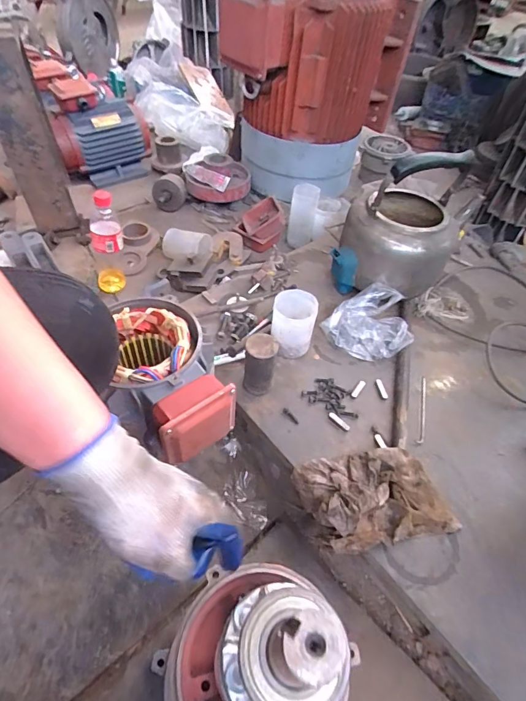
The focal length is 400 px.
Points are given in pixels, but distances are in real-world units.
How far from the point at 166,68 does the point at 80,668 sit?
1783mm

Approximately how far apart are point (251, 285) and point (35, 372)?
61.3cm

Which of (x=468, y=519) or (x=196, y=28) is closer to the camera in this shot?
(x=468, y=519)

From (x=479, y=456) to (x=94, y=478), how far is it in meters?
0.593

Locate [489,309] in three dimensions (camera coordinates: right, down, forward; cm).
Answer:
(48.6, -8.7, 86.3)

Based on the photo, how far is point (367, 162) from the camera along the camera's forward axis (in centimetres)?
131.7

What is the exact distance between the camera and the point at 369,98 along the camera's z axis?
1.125 meters

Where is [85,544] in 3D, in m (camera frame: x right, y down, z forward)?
(-0.256, 0.280, 0.581)

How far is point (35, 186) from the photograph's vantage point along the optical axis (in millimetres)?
925

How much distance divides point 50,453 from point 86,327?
0.149 metres

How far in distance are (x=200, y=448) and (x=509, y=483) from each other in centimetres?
47.2

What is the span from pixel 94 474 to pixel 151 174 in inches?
45.53

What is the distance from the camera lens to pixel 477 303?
2.861 feet

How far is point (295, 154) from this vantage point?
1077mm

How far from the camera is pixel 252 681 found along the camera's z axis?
0.690ft

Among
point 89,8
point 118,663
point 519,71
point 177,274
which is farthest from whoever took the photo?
point 519,71

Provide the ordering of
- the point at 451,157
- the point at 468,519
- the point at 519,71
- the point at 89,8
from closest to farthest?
the point at 468,519 < the point at 451,157 < the point at 89,8 < the point at 519,71

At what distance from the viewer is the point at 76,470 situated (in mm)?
274

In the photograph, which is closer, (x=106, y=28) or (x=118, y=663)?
(x=118, y=663)

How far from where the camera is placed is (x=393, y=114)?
171.8 centimetres

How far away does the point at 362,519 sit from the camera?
21.10 inches

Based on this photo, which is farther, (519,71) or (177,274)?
(519,71)

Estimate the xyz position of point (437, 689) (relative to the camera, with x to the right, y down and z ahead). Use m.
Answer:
(0.222, 0.431, 0.512)
